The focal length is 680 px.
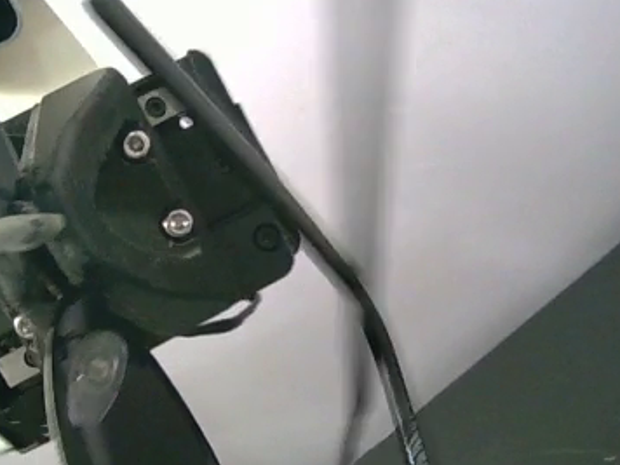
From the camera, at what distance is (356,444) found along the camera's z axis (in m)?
0.757

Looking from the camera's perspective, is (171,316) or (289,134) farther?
(289,134)

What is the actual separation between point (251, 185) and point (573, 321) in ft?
1.881

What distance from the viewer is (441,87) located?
0.678 m

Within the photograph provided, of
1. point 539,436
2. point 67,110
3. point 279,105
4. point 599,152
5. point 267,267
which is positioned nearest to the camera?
point 67,110

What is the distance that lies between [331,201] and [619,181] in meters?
0.318

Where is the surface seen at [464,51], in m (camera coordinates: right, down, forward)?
(0.149, -0.175, 0.674)

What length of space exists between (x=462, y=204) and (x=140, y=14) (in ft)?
1.188

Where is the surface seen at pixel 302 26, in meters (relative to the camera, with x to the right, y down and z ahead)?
(-0.008, -0.188, 0.638)

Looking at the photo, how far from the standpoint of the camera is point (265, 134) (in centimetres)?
65.4

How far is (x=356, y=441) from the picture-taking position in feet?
2.494

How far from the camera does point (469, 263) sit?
0.727m

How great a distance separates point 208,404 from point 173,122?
0.600 metres

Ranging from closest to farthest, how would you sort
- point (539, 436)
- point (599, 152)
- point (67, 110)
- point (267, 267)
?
point (67, 110) < point (267, 267) < point (539, 436) < point (599, 152)

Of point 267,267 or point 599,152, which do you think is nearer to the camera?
point 267,267

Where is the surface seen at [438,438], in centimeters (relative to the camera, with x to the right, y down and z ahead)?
(12.7, 20.5, 67.1)

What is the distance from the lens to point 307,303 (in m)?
0.733

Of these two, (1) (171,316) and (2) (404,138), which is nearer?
(1) (171,316)

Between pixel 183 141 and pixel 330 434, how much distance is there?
64.5 cm

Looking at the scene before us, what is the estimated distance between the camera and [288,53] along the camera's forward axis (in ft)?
2.102

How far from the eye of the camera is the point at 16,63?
18.5cm

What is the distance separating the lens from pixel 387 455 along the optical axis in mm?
699

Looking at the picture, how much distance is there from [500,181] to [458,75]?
0.119 meters
